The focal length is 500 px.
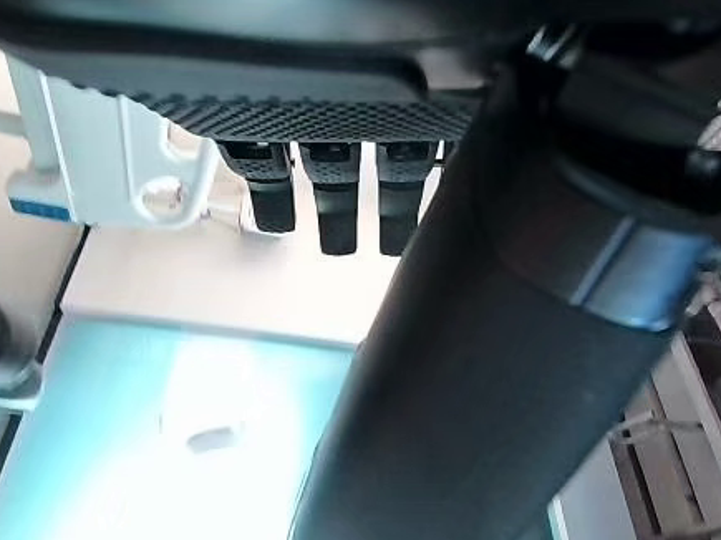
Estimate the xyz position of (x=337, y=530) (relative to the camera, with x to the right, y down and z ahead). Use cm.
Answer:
(-0.3, 3.7, 7.0)

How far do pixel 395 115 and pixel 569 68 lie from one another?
0.087 feet

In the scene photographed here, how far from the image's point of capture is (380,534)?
67mm

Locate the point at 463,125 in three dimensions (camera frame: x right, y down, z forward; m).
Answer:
(0.015, -0.021, 0.075)

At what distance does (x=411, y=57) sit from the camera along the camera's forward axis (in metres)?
0.053

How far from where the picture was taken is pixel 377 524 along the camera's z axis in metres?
0.066

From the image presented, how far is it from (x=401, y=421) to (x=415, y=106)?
0.131 feet

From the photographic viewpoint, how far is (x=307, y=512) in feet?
0.248

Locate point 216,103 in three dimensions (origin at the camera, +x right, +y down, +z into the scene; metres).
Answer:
(-0.020, -0.022, 0.070)

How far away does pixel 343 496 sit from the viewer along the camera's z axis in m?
0.067

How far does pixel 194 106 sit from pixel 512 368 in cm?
5.5

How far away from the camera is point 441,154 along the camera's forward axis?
11.5 centimetres

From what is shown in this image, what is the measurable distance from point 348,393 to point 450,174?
32mm

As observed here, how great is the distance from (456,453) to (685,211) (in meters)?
0.035

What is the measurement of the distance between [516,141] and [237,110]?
0.139 feet

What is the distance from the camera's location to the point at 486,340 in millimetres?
53

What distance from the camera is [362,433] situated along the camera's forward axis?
0.064 metres

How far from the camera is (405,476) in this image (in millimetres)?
62
